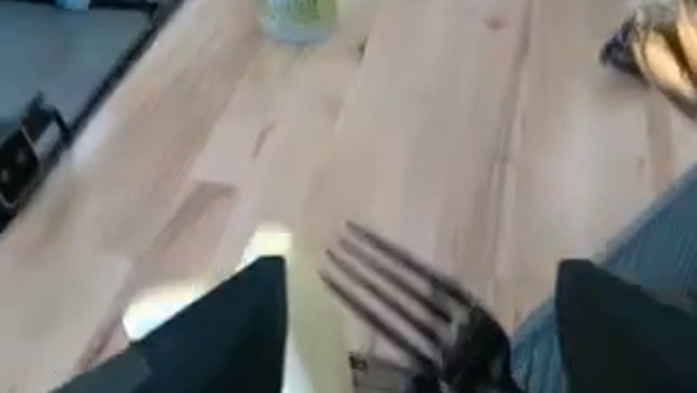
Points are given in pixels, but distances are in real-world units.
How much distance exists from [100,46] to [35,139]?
5.017 ft

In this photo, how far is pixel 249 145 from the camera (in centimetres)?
49.8

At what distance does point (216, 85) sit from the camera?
552mm

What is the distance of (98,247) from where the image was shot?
0.438 m

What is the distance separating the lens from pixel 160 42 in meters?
0.600

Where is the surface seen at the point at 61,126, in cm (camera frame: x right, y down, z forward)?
(-20.9, -5.2, 51.3)

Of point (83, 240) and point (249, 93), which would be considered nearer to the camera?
point (83, 240)

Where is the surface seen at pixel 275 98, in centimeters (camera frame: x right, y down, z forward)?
(-5.6, -7.6, 53.6)

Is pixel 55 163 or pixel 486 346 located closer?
pixel 486 346

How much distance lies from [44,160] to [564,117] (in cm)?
36.6

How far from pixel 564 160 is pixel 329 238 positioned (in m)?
0.169

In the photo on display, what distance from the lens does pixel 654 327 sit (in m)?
0.081

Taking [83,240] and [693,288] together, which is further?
[83,240]

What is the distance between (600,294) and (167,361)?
5.5 cm

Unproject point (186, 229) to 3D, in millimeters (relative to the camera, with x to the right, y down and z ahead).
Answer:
(-101, 21, 444)

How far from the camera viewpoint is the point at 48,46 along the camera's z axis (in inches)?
75.29

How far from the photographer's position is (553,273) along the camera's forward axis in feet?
1.317

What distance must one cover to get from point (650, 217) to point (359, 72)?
13.18 inches

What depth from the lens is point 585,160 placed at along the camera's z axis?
18.39 inches

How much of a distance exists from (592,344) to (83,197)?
1.415 feet

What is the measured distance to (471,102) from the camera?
51.8 centimetres

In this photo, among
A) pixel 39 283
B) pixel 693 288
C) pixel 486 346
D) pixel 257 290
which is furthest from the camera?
pixel 39 283

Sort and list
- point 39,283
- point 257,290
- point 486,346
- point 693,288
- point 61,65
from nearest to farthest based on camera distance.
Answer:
point 257,290 → point 486,346 → point 693,288 → point 39,283 → point 61,65
